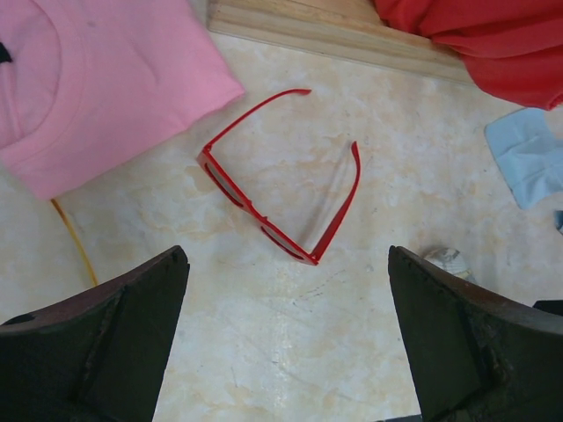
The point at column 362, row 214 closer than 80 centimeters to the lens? Yes.
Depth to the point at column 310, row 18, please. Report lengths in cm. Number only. 32.0
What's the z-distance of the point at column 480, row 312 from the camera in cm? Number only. 7.9
